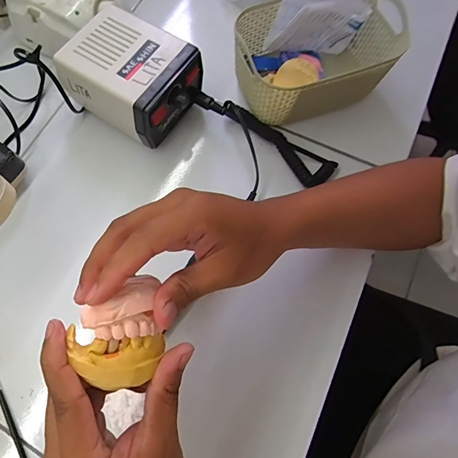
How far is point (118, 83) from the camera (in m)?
0.37
